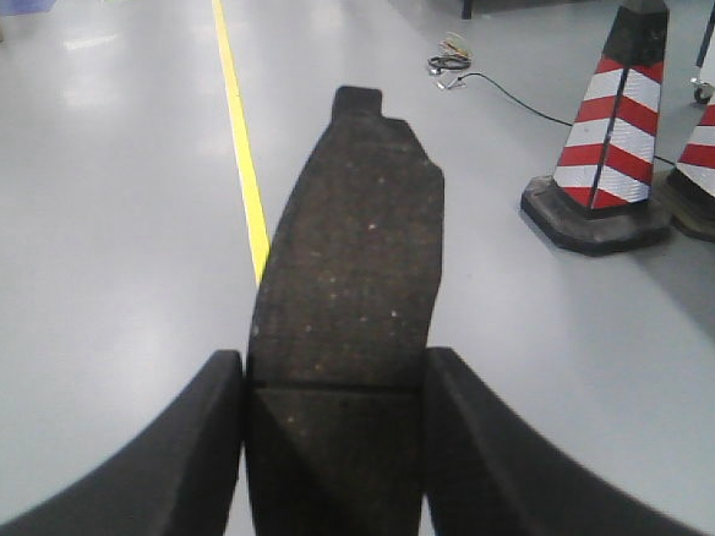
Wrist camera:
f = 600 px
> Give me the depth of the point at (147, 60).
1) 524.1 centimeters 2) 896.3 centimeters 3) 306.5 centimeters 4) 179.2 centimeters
3) 306.5 centimeters
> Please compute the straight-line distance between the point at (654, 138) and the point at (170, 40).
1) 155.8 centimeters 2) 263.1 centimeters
2) 263.1 centimeters
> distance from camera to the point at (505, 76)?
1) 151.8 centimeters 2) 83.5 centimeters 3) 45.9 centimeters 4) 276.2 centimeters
4) 276.2 centimeters
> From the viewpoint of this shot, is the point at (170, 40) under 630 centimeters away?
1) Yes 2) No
1) Yes
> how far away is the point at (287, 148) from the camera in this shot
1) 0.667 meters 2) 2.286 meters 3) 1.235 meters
2) 2.286 meters
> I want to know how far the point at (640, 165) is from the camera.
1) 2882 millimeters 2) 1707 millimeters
2) 1707 millimeters
